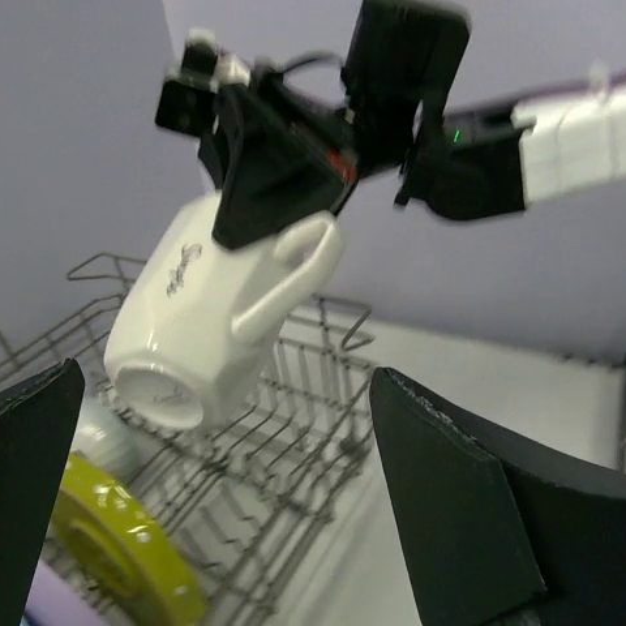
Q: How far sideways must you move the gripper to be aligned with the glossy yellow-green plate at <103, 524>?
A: 10 centimeters left
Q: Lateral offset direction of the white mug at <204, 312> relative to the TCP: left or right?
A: Left
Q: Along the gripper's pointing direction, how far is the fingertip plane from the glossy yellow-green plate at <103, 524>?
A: 3 centimeters
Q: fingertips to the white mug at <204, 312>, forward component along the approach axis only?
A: 6 centimeters
